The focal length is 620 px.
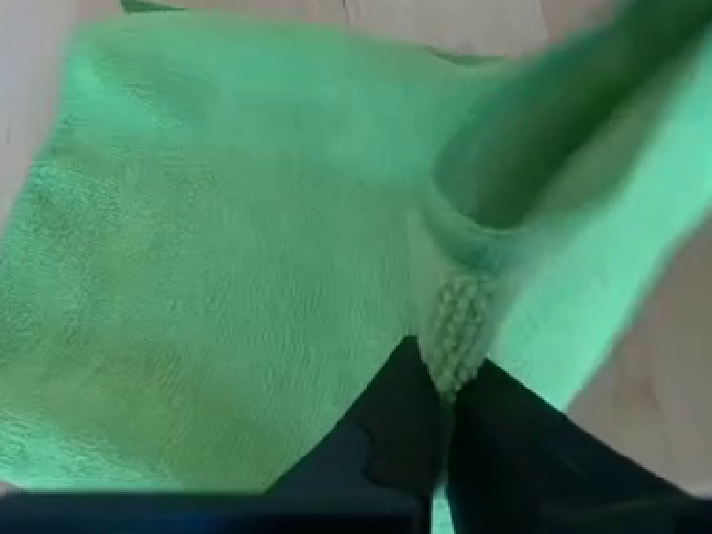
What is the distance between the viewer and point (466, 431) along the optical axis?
7.6cm

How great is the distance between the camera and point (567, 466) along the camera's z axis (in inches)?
2.52

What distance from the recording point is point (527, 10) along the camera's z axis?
23.8 centimetres

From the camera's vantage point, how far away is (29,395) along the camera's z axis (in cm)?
19.3

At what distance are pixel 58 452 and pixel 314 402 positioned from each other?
0.078m

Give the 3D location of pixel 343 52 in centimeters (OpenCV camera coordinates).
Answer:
(-0.5, -7.9, 22.7)

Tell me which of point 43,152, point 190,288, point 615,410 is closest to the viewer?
point 615,410

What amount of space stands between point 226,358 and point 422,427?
13.3 centimetres

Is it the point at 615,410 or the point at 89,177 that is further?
the point at 89,177

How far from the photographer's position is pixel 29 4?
0.871 ft

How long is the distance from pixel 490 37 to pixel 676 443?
15.6 centimetres

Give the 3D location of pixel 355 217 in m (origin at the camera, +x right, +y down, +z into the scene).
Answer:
(0.000, -0.017, 0.209)

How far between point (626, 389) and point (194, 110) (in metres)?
0.176

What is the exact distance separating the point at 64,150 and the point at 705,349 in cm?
23.1

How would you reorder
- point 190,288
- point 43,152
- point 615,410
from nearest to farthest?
1. point 615,410
2. point 190,288
3. point 43,152

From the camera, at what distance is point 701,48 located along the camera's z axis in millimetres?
145

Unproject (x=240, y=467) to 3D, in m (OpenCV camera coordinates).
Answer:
(-0.035, 0.060, 0.185)

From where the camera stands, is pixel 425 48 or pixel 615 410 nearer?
pixel 615 410

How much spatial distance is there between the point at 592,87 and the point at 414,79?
0.085 meters

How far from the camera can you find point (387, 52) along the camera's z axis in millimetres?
227

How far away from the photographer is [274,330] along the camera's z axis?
0.199 meters

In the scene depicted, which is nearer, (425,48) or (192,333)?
(192,333)

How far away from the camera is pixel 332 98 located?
8.76 inches
